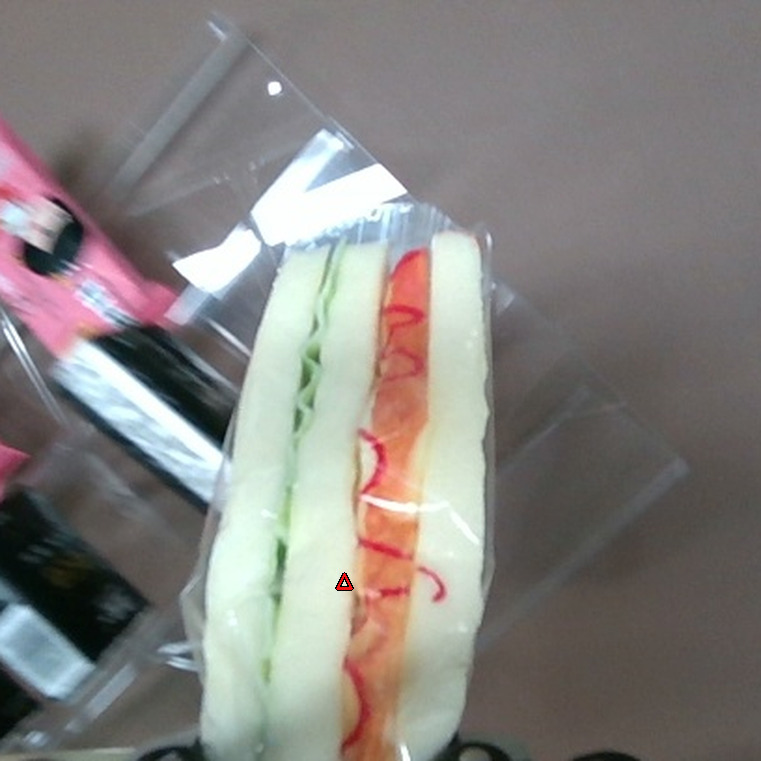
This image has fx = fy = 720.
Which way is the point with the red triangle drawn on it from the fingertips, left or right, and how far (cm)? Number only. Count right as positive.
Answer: +0.3
